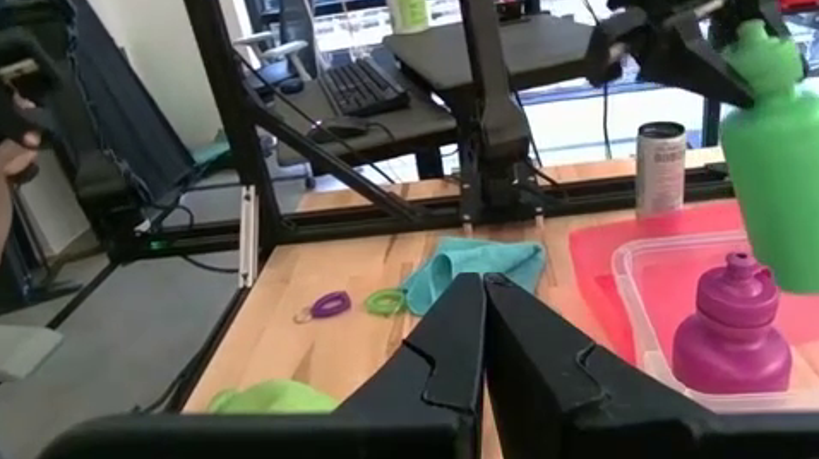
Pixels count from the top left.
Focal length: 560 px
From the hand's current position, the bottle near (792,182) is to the right.
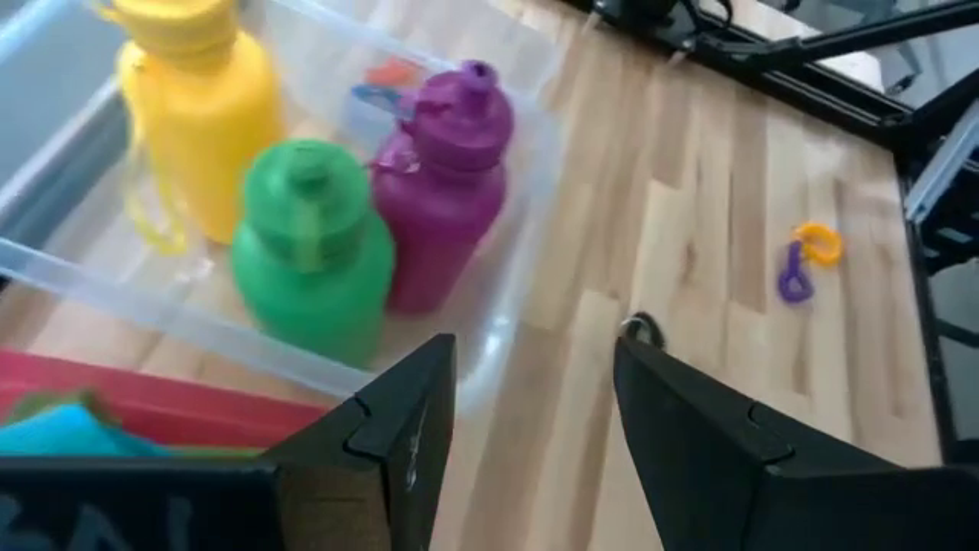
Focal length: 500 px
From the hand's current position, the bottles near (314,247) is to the left.
